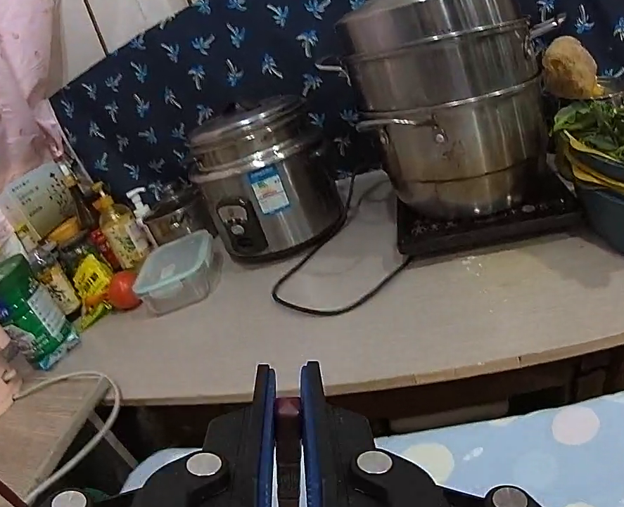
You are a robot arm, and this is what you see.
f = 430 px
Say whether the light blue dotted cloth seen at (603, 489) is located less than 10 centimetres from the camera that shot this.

no

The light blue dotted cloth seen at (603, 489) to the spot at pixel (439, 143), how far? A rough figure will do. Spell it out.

forty-four centimetres

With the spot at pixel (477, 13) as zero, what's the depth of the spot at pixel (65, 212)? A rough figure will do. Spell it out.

fifty-seven centimetres

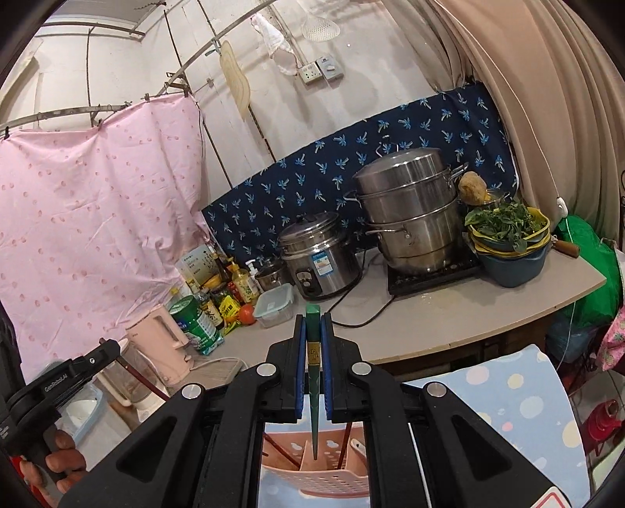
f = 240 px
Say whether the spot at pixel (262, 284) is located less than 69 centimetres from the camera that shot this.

no

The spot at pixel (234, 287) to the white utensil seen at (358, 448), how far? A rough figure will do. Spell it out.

ninety centimetres

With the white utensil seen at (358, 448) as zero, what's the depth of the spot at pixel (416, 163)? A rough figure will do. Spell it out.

twenty-five centimetres

